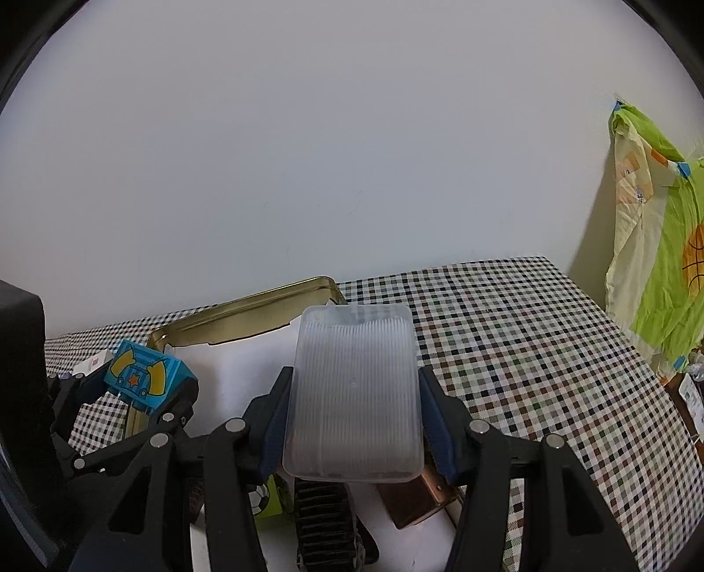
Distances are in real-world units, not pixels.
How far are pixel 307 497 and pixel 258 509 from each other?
0.120 ft

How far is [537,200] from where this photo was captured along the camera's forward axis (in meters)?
0.289

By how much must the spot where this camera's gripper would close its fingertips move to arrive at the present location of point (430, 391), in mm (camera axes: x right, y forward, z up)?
(28, -32, 2)

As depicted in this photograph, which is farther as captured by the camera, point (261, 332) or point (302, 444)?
point (261, 332)

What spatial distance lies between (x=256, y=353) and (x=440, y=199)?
26.3cm

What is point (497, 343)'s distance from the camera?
0.227m

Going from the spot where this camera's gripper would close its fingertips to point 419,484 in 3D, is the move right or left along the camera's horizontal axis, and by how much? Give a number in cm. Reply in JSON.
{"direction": "right", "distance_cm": 2.8}

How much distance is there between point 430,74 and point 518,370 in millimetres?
302

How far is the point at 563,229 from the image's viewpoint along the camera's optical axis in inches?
12.41

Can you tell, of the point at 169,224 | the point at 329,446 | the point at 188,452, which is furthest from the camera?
the point at 169,224

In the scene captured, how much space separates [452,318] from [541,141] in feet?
0.856

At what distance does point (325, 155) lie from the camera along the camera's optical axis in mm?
252

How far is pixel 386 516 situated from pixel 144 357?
7.41 inches

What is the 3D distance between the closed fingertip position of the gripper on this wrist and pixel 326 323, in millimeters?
30

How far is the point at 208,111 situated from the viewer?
20.3 cm

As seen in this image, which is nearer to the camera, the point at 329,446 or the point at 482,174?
the point at 329,446

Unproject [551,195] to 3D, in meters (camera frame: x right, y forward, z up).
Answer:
(0.273, 0.283, 0.147)

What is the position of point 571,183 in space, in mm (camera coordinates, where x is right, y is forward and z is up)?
(314, 269, 170)

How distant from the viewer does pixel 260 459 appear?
0.216 ft

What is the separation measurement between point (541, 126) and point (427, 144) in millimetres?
166

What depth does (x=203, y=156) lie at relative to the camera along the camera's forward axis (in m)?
0.233

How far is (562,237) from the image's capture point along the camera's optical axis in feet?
1.059

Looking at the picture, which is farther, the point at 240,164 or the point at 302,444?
the point at 240,164

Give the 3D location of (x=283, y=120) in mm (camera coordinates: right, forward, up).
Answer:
(-74, 223, 184)

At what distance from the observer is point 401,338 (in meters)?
0.124

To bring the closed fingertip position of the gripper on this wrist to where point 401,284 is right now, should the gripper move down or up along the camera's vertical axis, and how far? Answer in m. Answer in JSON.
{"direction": "up", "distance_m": 0.056}

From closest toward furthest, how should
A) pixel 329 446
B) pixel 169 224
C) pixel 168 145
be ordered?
1. pixel 329 446
2. pixel 168 145
3. pixel 169 224
